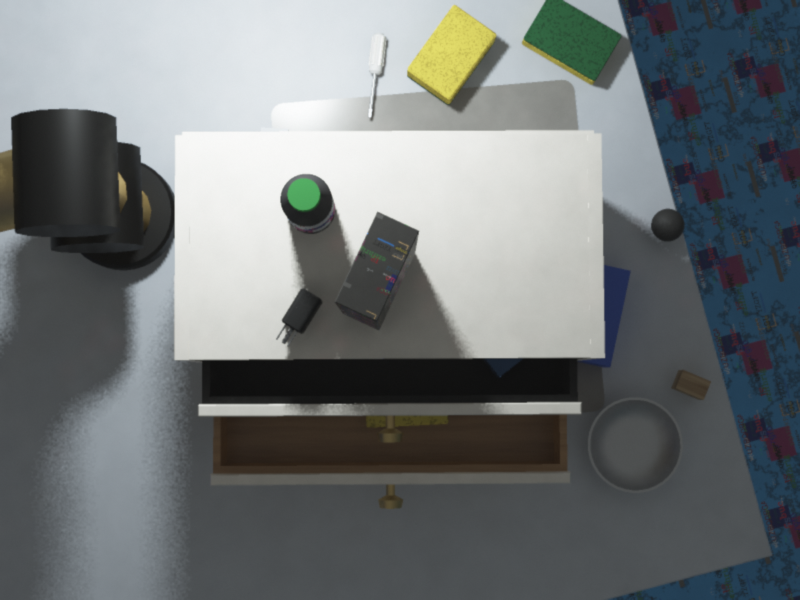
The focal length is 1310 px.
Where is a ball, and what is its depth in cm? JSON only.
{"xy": [667, 225], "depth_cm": 155.9}
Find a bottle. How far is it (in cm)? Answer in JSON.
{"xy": [308, 203], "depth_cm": 121.3}
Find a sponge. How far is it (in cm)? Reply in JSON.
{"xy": [571, 39], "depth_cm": 158.4}
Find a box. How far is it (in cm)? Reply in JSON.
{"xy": [378, 270], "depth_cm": 112.1}
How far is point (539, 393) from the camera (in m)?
1.40
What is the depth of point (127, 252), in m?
1.56
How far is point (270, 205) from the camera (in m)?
1.32
